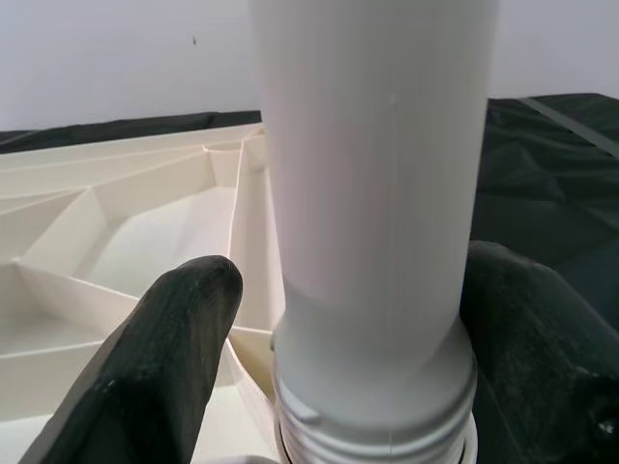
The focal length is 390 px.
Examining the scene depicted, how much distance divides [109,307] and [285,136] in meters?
0.146

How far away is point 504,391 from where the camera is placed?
0.071 m

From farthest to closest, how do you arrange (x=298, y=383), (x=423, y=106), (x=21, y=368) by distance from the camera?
1. (x=21, y=368)
2. (x=298, y=383)
3. (x=423, y=106)

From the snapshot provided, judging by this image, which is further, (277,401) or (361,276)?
(277,401)

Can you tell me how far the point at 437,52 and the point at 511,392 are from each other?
0.058 metres

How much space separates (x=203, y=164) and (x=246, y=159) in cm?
3.7

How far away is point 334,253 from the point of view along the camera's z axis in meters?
0.063

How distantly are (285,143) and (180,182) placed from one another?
27.3 centimetres

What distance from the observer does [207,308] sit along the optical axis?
7.4 centimetres

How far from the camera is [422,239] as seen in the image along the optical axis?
0.061 m

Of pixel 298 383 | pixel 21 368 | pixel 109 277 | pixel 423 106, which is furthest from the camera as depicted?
pixel 109 277

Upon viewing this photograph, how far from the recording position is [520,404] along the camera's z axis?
6.6 centimetres

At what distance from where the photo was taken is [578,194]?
254mm

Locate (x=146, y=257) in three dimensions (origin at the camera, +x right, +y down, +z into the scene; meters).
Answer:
(-0.098, 0.018, 0.237)

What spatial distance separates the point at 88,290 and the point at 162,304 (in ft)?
0.438

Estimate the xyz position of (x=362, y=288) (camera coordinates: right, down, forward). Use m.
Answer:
(0.009, 0.010, 0.065)

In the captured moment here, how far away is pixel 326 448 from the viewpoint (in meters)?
0.075

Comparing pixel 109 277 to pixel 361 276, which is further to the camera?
pixel 109 277

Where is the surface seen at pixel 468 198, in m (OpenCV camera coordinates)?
(0.027, -0.005, 0.065)

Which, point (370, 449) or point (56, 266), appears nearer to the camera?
point (370, 449)

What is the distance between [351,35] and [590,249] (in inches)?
8.14

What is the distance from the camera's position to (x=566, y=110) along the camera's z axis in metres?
0.431

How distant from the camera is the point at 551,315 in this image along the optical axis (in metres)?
0.061
